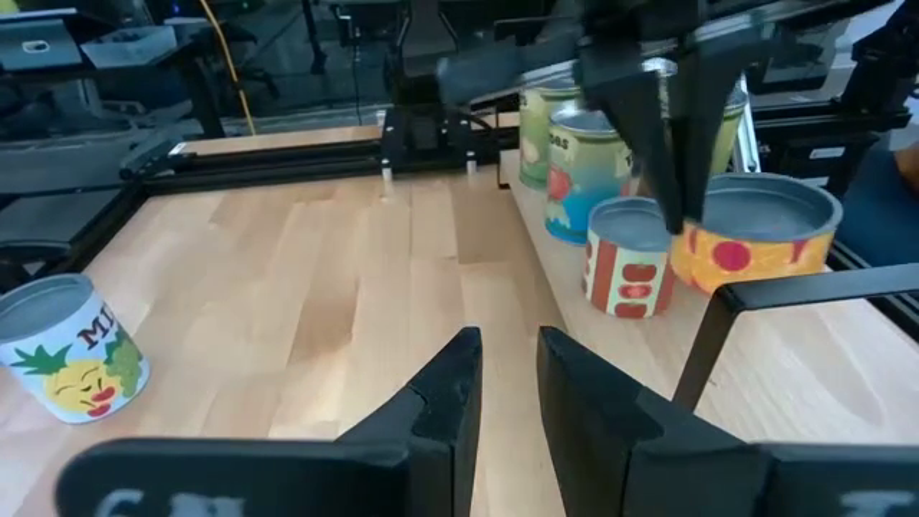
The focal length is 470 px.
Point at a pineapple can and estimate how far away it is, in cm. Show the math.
Location: (65, 349)
Edges: (20, 287), (111, 413)
Size in the image = √((111 - 20)² + (413 - 287)²) = 155 px
True size ≈ 10.4 cm
Depth = focal length · true size / size in the image = 470 · 10.4 / 155 = 31.5 cm
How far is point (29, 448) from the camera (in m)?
0.309
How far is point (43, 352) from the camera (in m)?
0.284
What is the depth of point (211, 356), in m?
0.367
